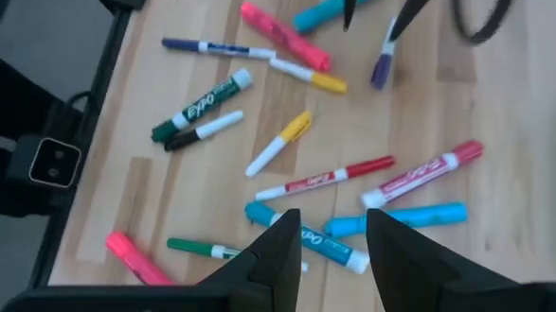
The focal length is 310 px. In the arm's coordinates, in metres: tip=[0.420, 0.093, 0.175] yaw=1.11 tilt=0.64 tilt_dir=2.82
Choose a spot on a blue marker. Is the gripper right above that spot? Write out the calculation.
Blue marker: at (317, 242)
Spot straight below the gripper: (335, 238)
Offset right in the picture: about -0.017 m
Offset up in the picture: about -0.003 m
Picture right, in the arm's axes = (cos(yaw), sin(yaw)) = (cos(1.11), sin(1.11)) = (0.445, 0.896)
Picture up, in the arm's axes = (-sin(yaw), cos(yaw)) = (-0.896, 0.445)
Move = offset right * picture right + offset up * picture up = -0.017 * (0.445, 0.896) + (-0.003) * (-0.896, 0.445) = (-0.005, -0.017) m
Target = tip + move = (0.420, 0.093) + (-0.005, -0.017) = (0.415, 0.076) m
Distance to move = sqrt((-0.005)^2 + (-0.017)^2) = 0.018 m
Lined up (within 0.02 m)? 0.018 < 0.02, so yes
